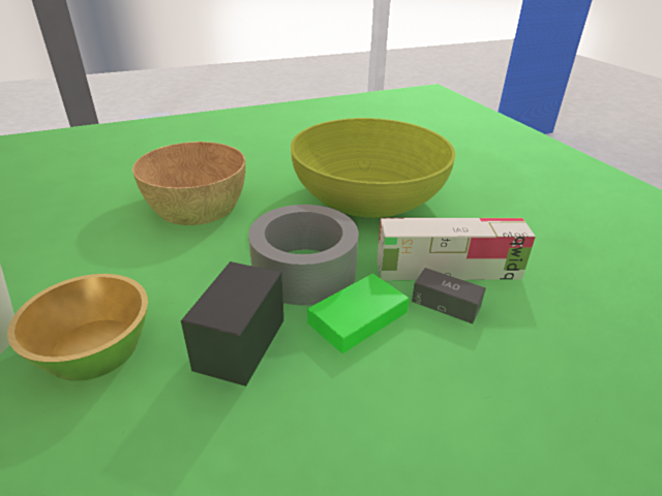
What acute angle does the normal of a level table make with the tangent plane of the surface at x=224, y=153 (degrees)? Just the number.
6
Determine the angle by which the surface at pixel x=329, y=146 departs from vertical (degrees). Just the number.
27
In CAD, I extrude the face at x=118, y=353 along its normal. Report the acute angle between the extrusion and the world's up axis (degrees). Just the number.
68
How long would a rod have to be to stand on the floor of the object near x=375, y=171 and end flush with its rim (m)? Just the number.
0.073
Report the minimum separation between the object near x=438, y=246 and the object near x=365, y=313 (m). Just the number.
0.015
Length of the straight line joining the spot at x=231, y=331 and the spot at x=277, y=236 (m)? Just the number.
0.173
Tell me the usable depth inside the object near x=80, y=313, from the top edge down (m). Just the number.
0.037
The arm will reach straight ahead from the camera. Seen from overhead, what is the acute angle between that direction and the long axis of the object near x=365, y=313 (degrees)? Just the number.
49
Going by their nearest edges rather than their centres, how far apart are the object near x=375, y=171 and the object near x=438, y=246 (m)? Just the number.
0.035
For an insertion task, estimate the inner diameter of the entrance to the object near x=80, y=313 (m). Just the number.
0.091
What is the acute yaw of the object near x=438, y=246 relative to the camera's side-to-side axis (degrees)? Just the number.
2
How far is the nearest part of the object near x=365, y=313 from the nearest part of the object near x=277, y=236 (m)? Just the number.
0.010
